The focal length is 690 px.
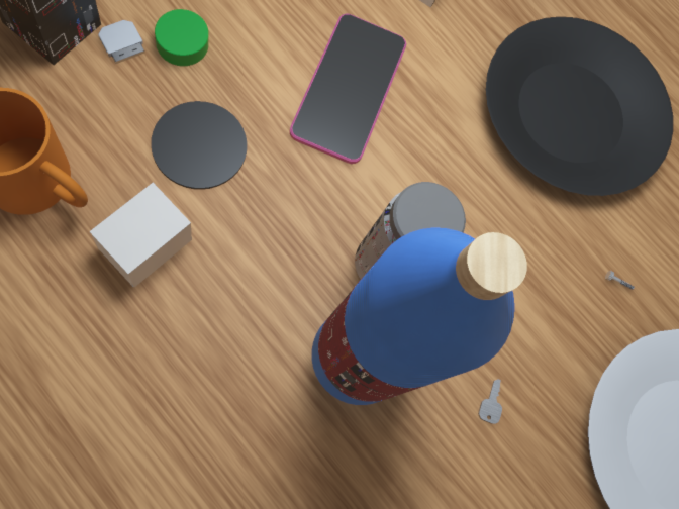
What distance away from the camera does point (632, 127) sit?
74.3 centimetres

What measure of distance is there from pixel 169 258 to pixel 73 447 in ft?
0.59

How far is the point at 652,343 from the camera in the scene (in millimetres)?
663

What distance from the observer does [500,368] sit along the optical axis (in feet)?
2.12

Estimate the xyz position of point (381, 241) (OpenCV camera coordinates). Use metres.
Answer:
(0.033, -0.010, 0.553)

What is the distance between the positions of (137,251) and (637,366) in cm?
46.9

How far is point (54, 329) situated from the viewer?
22.91 inches

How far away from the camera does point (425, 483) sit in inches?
23.78

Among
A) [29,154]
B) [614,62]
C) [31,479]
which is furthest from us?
[614,62]

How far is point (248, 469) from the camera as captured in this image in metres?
0.58

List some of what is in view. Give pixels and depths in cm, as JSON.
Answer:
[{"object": "mug", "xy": [8, 144], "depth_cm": 61.6}, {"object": "plug", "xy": [121, 40], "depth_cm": 66.3}, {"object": "block", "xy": [142, 234], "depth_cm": 57.1}, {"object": "coaster", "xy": [198, 144], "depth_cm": 65.0}]

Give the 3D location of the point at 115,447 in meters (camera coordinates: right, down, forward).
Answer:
(-0.186, 0.161, 0.565)

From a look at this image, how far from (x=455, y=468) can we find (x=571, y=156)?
340mm

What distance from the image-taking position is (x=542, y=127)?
0.73m

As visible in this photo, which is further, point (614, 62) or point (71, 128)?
point (614, 62)

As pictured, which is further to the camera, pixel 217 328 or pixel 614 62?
pixel 614 62

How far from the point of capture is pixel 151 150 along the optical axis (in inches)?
25.35

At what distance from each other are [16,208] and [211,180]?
172mm
